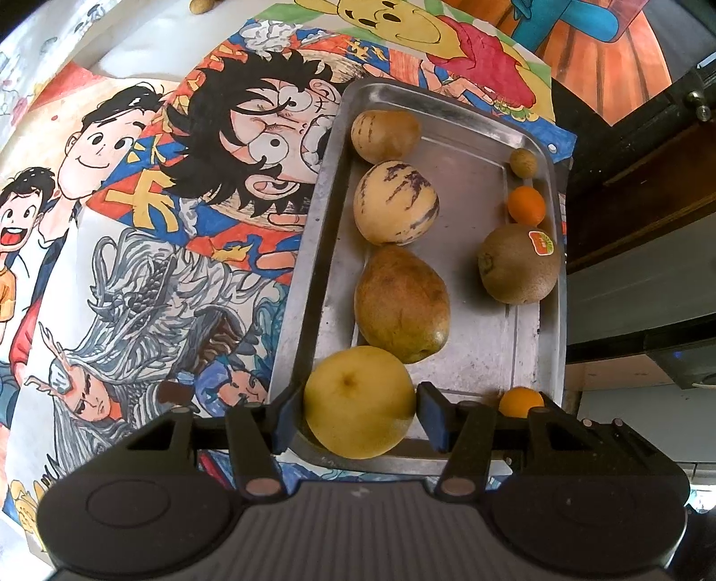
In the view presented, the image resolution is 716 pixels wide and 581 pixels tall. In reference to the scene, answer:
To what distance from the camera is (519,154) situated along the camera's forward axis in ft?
0.81

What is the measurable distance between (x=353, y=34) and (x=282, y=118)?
165 mm

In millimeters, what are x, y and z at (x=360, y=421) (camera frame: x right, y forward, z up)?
(-1, 127, -44)

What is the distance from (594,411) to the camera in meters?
0.89

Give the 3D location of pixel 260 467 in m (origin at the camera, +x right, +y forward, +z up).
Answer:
(-0.023, 0.067, -0.035)

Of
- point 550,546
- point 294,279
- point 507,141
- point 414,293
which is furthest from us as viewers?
point 507,141

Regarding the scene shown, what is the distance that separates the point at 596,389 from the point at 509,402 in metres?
1.01

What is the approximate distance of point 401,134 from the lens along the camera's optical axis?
7.84 inches

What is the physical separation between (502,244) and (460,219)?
5.3 cm

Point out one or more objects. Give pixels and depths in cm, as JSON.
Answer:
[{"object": "stickered kiwi", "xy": [519, 264], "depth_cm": 19.4}, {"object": "yellow round fruit", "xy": [358, 402], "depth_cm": 12.8}, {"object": "steel tray", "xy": [483, 148], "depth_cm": 26.3}, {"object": "brown pear", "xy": [400, 304], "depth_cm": 16.3}, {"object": "tan striped fruit", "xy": [384, 133], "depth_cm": 19.7}, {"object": "purple-striped melon", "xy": [396, 204], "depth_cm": 18.0}]

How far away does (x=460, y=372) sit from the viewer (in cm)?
21.4

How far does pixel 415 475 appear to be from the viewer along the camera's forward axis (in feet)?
0.62

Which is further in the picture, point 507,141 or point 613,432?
point 507,141

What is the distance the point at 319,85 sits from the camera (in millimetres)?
238

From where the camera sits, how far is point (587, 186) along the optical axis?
2.679ft

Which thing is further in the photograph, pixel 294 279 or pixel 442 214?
pixel 442 214

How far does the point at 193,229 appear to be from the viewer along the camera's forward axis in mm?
185

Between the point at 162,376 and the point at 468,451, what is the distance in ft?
0.54
